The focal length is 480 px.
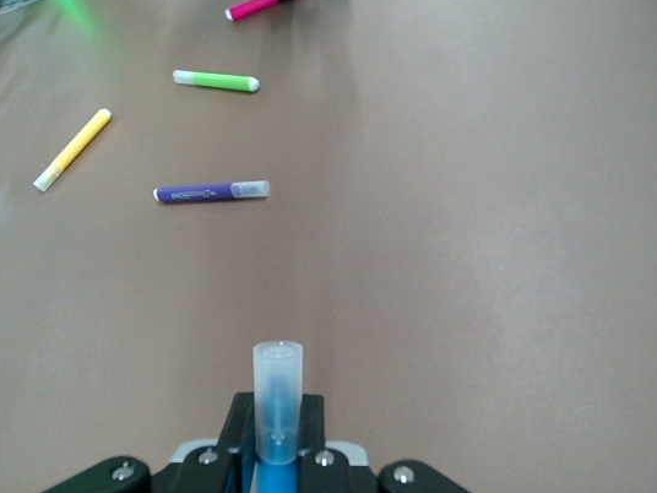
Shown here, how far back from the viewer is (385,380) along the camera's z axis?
0.337 meters

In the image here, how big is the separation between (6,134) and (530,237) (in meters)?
0.723

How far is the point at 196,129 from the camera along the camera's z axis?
54.7 cm

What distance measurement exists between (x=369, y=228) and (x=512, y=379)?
163mm

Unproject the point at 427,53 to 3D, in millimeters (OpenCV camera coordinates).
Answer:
(101, -199, 492)

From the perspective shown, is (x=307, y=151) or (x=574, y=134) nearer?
(x=574, y=134)

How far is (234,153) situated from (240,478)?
417 mm

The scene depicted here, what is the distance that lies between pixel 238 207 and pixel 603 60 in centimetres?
35.3

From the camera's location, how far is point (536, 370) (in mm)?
311

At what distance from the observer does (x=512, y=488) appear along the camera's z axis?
0.927 feet

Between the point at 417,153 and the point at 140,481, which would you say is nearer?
the point at 140,481

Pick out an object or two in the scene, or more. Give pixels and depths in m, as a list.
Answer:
- blue marker [277,471]: 0.143 m

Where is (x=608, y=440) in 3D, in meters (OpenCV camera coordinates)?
(0.165, 0.114, 0.281)

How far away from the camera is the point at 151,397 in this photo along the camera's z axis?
1.274 feet

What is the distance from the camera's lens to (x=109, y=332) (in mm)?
436

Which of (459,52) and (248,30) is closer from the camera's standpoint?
(459,52)

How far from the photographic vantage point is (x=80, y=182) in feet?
1.862

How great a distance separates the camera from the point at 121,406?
1.285ft
